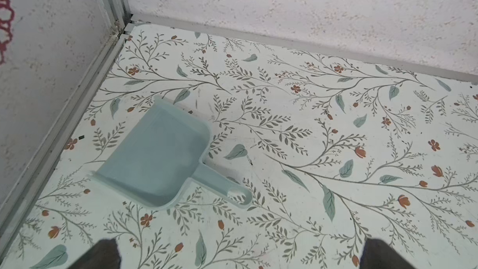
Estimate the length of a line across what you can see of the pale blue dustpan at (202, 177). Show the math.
Physical size ≈ 18.2 cm
Opposite edges: (125, 136), (248, 203)
Size in the image = √((248 - 125)² + (203 - 136)²) = 140 px
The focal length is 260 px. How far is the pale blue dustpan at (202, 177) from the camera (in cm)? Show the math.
Distance from the camera = focal length × physical size / size in the image = 260 × 18.2 / 140 = 33.8 cm
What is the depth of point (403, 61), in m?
0.508
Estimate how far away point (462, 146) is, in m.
0.388
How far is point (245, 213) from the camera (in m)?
0.314
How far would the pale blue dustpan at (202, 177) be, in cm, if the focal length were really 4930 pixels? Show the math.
Distance from the camera = focal length × physical size / size in the image = 4930 × 18.2 / 140 = 640.9 cm
